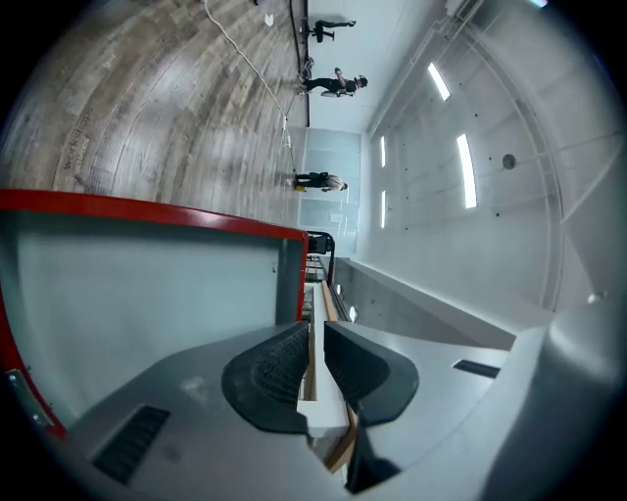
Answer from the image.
Please identify which of the point at (x=275, y=209) and the point at (x=366, y=271) is nearest the camera. Return JSON. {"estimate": "point at (x=275, y=209)"}
Please identify which of the point at (x=431, y=222) and the point at (x=380, y=305) is nearest the camera. Return JSON. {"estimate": "point at (x=431, y=222)"}
Please identify which of the point at (x=281, y=131) and the point at (x=396, y=197) is nearest the camera. Return JSON. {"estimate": "point at (x=281, y=131)"}
camera to the point at (x=393, y=168) distance pls
(in meters) Return JSON. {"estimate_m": 4.59}
How far is the point at (x=393, y=168) located from the point at (x=275, y=209)? (in meters) Return JSON. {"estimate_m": 4.71}
